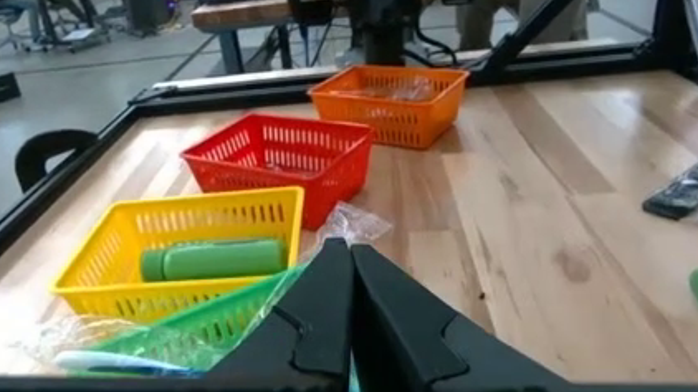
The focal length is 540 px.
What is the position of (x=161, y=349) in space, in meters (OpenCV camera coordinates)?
(-0.100, 0.082, 0.278)

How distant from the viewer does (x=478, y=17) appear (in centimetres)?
212.0

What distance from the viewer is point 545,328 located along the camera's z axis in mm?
349

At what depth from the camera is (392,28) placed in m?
0.729

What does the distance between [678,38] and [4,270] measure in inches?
34.22

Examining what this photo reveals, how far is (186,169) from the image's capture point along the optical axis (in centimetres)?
63.7

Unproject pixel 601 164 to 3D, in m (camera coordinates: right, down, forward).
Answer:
(0.240, -0.030, 0.534)

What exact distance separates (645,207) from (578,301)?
0.135m

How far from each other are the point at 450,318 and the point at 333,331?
0.016 meters

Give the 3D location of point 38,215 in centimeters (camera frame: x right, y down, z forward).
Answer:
(-34.4, 2.2, 56.4)

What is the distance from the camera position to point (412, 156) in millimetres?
599

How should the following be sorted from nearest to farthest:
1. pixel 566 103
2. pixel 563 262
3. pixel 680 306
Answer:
pixel 680 306 → pixel 563 262 → pixel 566 103

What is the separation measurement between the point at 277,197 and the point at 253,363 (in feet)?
1.172

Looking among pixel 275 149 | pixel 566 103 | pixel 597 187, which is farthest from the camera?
pixel 566 103

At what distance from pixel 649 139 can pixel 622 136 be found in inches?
0.98

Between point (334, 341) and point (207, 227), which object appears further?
point (207, 227)

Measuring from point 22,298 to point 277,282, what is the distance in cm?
27.0

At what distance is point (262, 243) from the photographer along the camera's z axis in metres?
0.371

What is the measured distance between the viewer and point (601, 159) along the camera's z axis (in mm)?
544

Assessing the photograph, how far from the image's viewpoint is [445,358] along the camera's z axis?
0.064 meters

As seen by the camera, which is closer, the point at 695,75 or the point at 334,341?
the point at 334,341

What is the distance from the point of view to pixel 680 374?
1.013 feet
